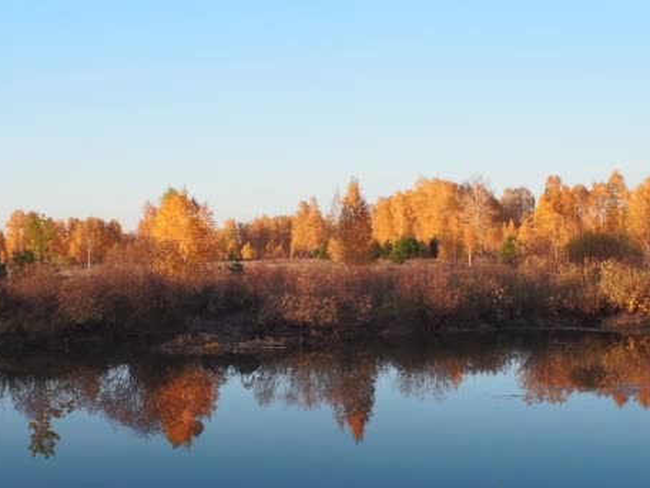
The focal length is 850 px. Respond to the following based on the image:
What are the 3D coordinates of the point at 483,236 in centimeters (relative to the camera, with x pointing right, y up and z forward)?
(1164, 57, 6238)

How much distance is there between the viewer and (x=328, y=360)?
80.1ft

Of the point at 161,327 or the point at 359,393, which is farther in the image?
the point at 161,327

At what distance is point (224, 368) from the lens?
2333 cm

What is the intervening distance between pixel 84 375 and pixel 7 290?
26.0 feet

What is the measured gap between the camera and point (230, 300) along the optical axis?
30.1 metres

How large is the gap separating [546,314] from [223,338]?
13.0m

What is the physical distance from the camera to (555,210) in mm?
62574

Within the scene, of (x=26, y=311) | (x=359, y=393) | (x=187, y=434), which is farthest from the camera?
(x=26, y=311)

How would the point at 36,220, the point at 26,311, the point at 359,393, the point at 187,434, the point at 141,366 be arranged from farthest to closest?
1. the point at 36,220
2. the point at 26,311
3. the point at 141,366
4. the point at 359,393
5. the point at 187,434

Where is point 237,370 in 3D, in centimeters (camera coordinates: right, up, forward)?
(-239, -344, 2308)

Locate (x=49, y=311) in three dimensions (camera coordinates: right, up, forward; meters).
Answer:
(-9.07, -2.23, 27.74)

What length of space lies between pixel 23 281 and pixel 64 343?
108 inches

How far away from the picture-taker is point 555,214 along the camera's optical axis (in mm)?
56731

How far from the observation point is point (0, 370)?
75.8 feet

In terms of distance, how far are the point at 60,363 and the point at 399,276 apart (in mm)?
13402

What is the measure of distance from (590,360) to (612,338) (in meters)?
5.65

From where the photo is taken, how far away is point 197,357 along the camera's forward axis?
25.5 meters

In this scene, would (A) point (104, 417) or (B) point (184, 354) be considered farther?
(B) point (184, 354)

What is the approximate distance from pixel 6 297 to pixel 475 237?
112 feet

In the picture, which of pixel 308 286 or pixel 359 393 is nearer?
pixel 359 393

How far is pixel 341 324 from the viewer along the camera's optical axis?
29.1m

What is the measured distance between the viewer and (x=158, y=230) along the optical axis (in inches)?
1638
